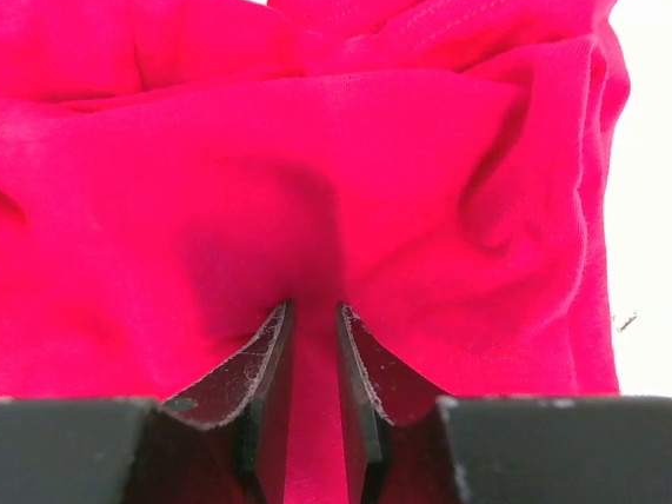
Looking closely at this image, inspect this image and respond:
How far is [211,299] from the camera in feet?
0.437

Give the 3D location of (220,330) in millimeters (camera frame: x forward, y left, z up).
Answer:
(136, 34, -23)

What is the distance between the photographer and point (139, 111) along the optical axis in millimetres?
117

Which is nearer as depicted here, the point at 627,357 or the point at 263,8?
the point at 263,8

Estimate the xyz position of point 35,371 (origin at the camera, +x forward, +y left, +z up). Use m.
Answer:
(0.128, 0.086, -0.034)

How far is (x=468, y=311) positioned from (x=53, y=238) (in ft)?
0.387

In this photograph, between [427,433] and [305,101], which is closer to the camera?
[427,433]

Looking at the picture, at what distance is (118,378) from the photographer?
13.4 centimetres

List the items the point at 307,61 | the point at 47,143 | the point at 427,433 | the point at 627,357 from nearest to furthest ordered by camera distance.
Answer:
1. the point at 427,433
2. the point at 47,143
3. the point at 307,61
4. the point at 627,357

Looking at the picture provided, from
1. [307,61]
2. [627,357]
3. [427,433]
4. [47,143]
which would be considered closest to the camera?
[427,433]

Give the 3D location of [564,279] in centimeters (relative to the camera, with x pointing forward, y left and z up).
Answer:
(12.5, -6.1, -0.7)

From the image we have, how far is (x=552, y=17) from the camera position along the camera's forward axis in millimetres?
129

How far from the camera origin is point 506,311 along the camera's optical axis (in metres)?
0.132

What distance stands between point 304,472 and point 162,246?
82mm

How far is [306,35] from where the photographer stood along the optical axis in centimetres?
13.5

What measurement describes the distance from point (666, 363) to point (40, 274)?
0.213 metres

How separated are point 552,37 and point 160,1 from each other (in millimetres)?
112

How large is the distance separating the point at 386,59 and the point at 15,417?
126 millimetres

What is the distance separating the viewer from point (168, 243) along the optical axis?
127mm

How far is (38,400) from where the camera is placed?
1.33 inches

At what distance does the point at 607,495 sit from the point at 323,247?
107 mm

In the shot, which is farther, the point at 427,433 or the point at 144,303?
the point at 144,303

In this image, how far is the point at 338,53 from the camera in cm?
13.5
